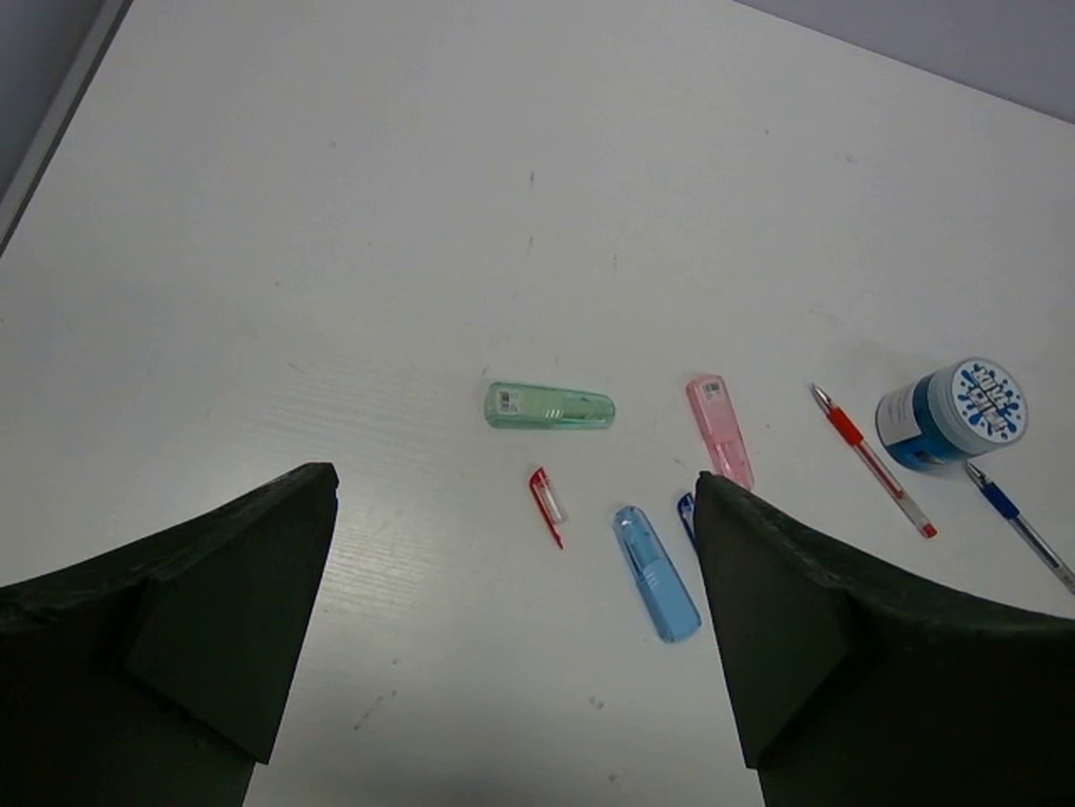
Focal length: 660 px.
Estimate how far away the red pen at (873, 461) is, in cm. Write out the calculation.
Actual span ≈ 13.6 cm
Edges: (811, 384), (932, 535)
Span in pixels = sqrt((932 - 811)^2 + (535 - 384)^2) = 193 px
Distance from the camera = focal length * actual span / span in pixels = 660 * 13.6 / 193 = 46.5 cm
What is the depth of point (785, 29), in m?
0.607
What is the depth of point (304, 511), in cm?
13.1
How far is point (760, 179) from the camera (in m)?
0.538
